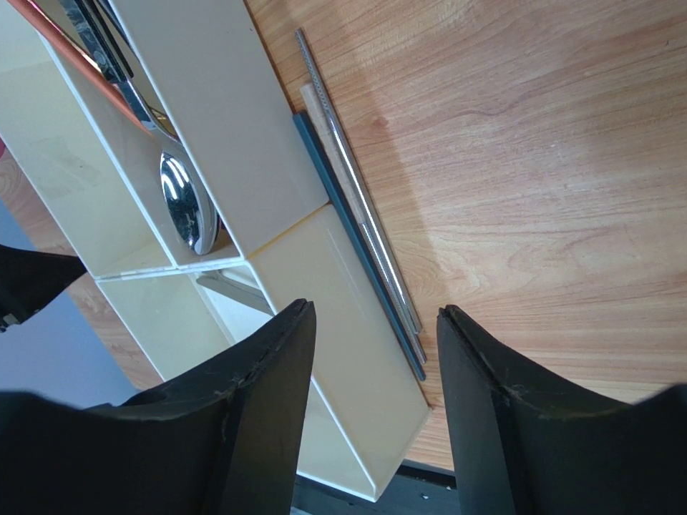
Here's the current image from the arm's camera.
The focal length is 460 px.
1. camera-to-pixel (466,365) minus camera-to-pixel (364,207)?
-0.164 meters
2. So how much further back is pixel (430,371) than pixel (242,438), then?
0.228 meters
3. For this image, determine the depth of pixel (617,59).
0.154 meters
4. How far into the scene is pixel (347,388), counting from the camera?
0.267 meters
